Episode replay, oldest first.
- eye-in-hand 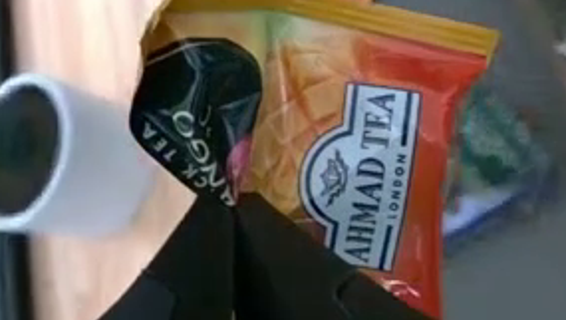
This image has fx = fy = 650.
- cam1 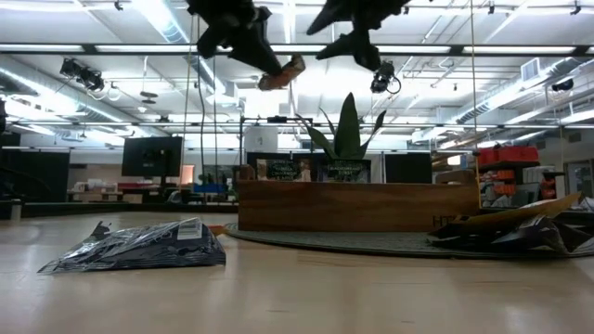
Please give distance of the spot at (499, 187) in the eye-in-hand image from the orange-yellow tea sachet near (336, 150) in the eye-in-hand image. 19.5cm
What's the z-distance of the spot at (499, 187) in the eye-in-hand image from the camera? 29.1cm
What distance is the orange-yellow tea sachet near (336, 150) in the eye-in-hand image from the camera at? 11.4cm
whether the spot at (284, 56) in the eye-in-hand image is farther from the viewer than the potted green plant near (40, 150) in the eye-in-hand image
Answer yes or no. No
